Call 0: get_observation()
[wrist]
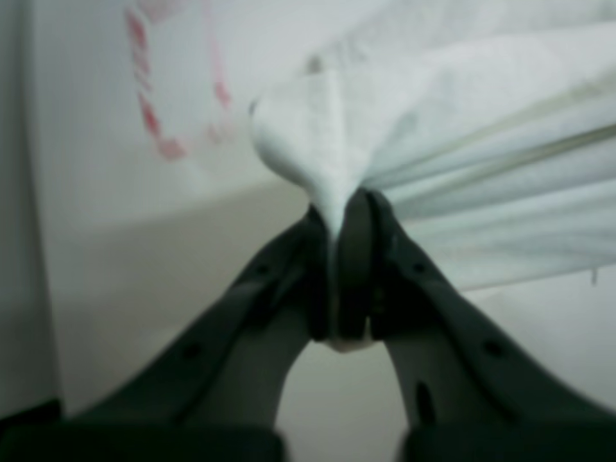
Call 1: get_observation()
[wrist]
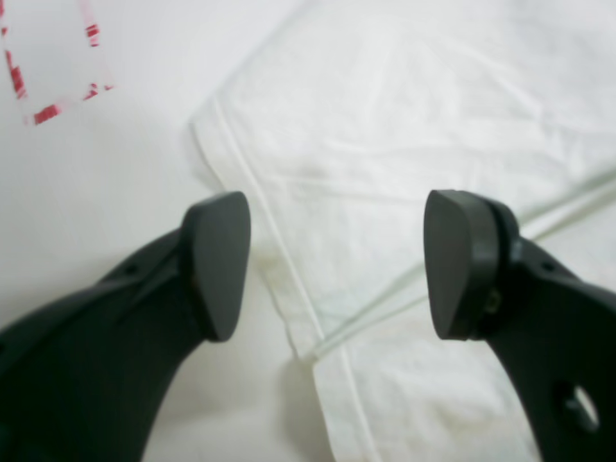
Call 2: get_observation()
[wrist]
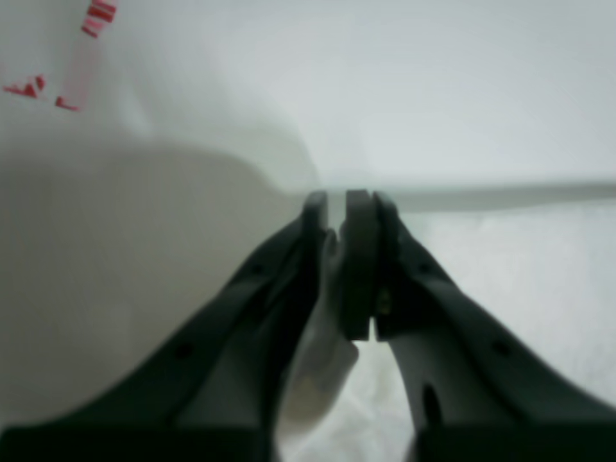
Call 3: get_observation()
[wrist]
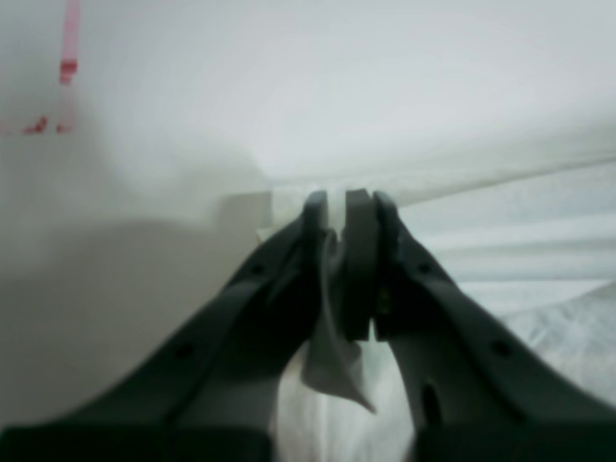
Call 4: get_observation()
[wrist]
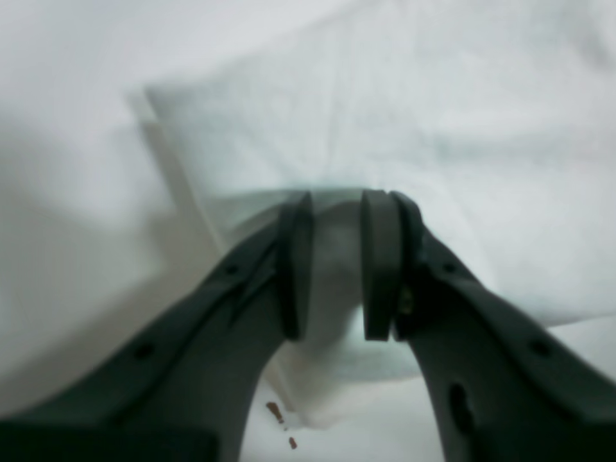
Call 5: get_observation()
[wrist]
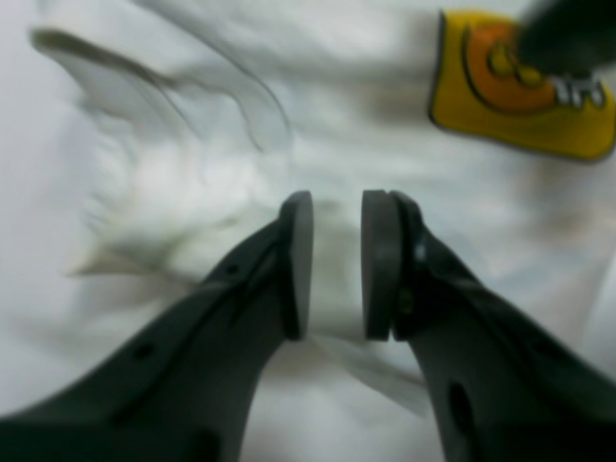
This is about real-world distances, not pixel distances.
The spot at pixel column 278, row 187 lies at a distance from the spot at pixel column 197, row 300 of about 4 inches.
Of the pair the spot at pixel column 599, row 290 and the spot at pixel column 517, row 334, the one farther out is the spot at pixel column 599, row 290.
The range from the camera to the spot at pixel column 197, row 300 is 3 inches.
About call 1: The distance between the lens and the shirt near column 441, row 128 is 7 inches.
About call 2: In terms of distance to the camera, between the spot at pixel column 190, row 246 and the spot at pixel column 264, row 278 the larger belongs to the spot at pixel column 190, row 246.
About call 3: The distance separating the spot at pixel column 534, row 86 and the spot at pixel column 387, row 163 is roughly 4 inches.
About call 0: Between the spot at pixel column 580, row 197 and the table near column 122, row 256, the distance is 15 inches.
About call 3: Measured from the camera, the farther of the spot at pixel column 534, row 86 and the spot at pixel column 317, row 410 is the spot at pixel column 534, row 86.
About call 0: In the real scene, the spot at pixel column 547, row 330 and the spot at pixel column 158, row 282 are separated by 12 inches, point to point.
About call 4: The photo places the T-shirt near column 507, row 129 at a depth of 5 inches.
